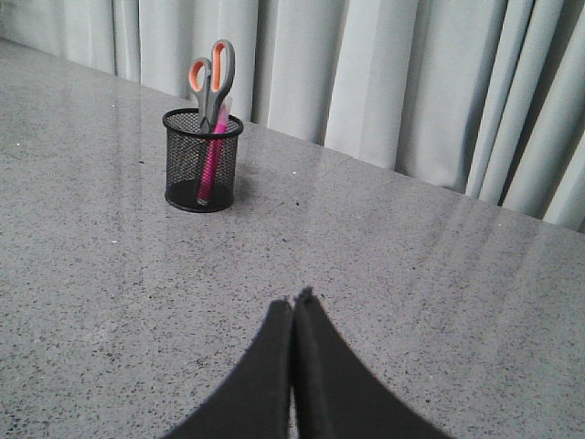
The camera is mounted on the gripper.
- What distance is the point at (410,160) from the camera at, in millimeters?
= 744
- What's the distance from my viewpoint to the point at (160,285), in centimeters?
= 39.1
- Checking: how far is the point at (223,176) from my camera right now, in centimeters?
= 51.2
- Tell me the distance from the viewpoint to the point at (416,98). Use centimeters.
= 70.4
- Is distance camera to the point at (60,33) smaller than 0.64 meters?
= No.
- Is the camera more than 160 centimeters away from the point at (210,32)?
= No.
